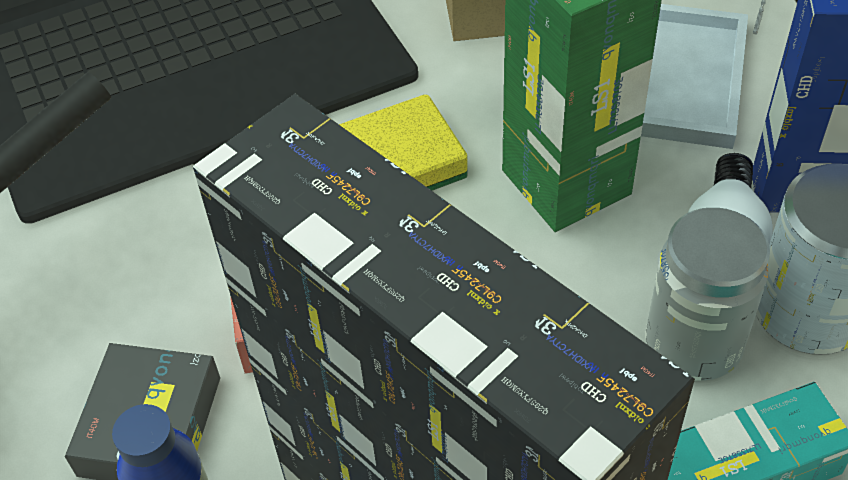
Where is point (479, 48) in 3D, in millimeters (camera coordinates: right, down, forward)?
(45, -155, 953)

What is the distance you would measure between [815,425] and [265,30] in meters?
0.53

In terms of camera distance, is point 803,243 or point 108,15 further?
point 108,15

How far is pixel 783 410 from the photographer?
27.35 inches

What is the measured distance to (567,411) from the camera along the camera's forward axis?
400mm

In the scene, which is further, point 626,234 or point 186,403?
point 626,234

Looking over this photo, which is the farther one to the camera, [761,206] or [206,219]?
[206,219]

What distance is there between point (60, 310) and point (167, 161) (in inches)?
5.45

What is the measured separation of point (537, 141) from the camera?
0.79 m

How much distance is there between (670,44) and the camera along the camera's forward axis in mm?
942

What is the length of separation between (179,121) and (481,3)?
0.831 ft

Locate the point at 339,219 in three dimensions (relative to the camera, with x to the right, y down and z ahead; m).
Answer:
(-0.033, -0.008, 0.456)

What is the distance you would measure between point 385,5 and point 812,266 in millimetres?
447

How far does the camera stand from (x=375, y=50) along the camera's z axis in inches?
36.96

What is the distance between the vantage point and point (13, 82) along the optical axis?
931 millimetres

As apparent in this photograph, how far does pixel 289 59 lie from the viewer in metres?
0.94

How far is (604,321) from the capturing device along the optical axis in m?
0.42
